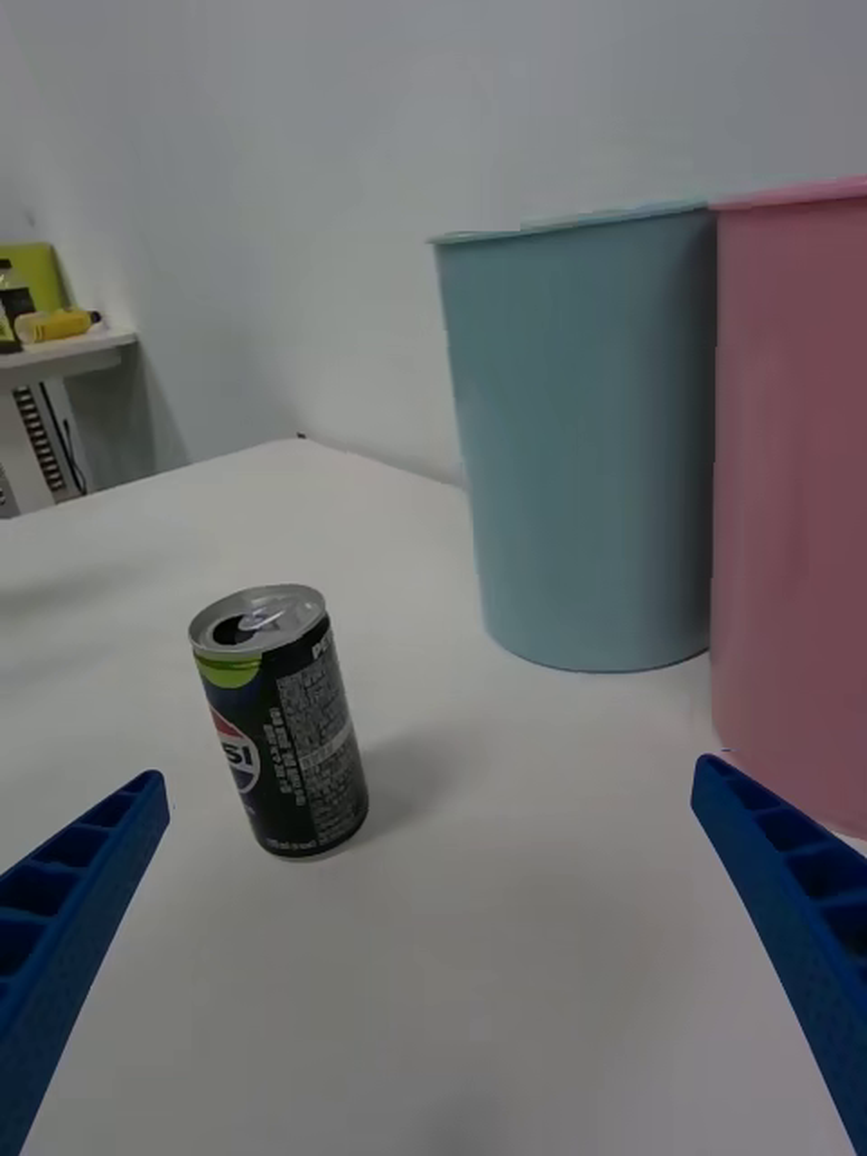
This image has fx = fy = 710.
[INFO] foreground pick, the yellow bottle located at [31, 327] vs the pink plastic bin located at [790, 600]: pink plastic bin
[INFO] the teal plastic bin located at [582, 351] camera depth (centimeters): 30.5
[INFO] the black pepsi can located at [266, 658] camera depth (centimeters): 24.8
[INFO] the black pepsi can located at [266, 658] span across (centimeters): 4.9
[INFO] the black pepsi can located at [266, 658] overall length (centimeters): 11.0
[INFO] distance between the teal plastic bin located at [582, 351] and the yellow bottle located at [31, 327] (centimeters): 161.3
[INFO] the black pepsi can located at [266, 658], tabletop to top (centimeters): 10.3
